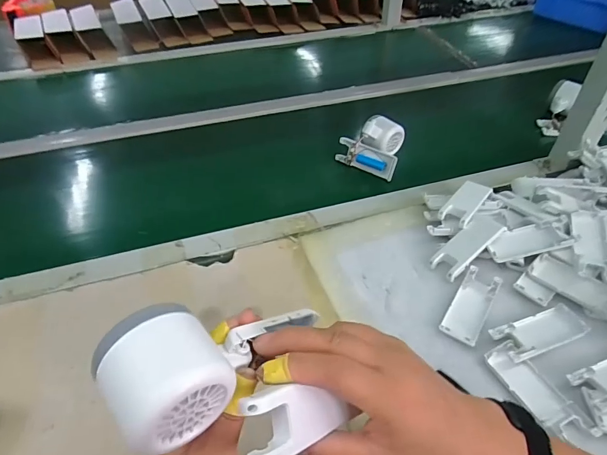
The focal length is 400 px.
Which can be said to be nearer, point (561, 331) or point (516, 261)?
point (561, 331)

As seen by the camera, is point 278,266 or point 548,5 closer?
point 278,266

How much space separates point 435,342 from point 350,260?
0.452 feet

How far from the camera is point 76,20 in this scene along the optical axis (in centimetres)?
98.7

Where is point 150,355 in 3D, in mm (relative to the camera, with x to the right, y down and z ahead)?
(-75, 63, 197)

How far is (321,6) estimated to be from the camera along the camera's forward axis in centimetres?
106.1

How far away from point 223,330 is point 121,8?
1.088m

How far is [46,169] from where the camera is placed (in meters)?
1.080

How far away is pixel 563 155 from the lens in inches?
24.04

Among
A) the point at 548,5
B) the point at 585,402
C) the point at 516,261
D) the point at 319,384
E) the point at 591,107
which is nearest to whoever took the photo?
the point at 319,384

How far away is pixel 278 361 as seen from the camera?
237 mm

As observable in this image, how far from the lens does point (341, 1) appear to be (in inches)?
41.13

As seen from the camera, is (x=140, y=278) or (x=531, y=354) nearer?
(x=531, y=354)

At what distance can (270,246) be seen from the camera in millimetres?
542

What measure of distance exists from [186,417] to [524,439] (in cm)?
20.9

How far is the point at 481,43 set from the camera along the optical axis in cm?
104.9

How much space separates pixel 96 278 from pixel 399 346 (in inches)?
16.17

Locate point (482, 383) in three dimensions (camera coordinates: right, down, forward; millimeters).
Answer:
(183, 159, 412)

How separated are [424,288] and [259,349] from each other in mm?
294

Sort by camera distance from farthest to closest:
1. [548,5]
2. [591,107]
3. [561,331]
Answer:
[548,5], [591,107], [561,331]

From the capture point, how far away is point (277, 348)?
248 mm

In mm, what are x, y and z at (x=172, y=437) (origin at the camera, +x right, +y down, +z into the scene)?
(-66, 106, 202)

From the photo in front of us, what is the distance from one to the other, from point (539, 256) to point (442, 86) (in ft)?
1.658
